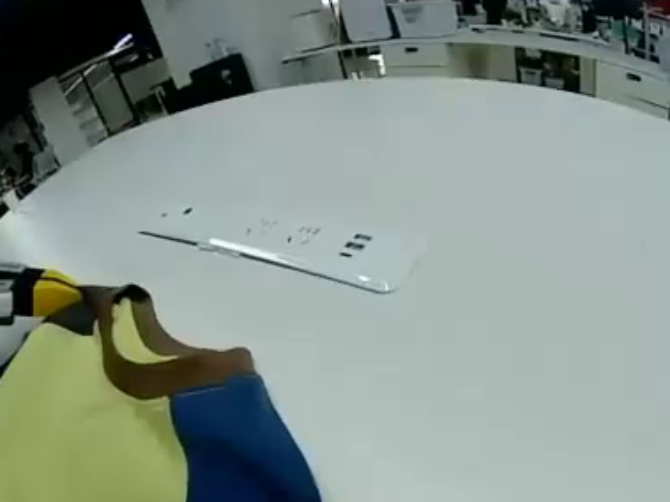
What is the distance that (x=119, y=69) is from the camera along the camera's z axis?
14.419 feet

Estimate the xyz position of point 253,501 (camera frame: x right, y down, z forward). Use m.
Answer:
(-0.028, 0.087, 0.107)

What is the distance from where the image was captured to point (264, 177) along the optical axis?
0.383m

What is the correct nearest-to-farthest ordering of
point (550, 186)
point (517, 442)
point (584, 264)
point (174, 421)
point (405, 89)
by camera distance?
point (517, 442)
point (174, 421)
point (584, 264)
point (550, 186)
point (405, 89)

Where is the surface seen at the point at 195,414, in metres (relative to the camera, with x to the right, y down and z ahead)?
(-0.059, 0.067, 0.138)

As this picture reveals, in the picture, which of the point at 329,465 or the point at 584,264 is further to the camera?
the point at 584,264

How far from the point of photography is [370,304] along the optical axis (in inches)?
7.57

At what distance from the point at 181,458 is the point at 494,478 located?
126 millimetres

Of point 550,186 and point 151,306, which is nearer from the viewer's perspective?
point 151,306

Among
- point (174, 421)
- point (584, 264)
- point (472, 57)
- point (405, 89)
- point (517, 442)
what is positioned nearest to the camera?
point (517, 442)

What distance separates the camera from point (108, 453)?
13.5 cm

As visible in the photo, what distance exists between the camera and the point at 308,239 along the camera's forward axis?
259 millimetres

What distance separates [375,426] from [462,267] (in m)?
0.107

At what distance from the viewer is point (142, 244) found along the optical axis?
1.083ft

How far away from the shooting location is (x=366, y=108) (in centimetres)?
54.4

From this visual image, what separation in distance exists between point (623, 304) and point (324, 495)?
178 millimetres

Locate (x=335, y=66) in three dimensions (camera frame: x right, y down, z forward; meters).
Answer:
(0.020, -1.332, 2.431)

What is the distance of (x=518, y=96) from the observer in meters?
0.520

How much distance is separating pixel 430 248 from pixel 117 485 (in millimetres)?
212

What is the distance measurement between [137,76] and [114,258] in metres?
5.548

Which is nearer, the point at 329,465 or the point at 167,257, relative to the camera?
the point at 329,465

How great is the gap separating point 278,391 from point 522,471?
4.33 inches

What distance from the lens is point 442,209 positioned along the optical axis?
0.844 ft
